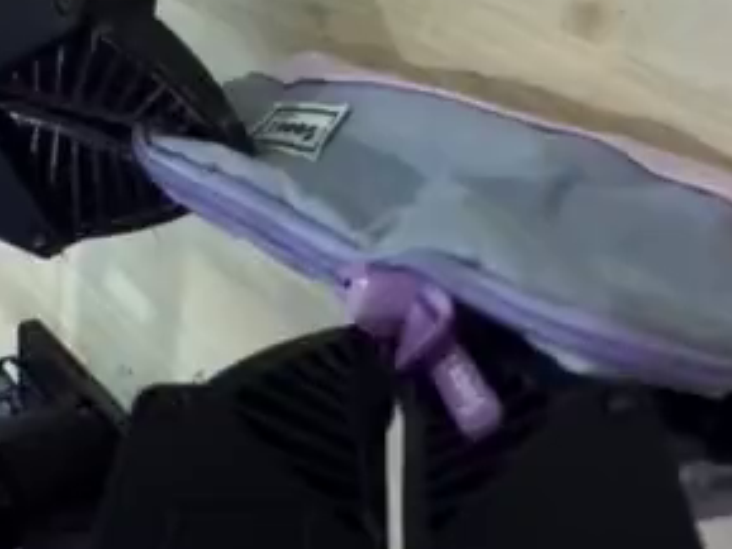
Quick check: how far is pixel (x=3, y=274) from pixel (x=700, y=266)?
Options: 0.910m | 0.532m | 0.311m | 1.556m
0.532m

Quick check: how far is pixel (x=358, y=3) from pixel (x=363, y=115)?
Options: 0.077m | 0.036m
0.077m

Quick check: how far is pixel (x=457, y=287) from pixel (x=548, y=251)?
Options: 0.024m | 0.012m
0.024m

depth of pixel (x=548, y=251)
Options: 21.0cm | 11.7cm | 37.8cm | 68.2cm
21.0cm

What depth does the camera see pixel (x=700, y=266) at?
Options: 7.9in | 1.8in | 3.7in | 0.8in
7.9in

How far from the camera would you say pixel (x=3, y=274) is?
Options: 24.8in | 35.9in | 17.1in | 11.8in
24.8in

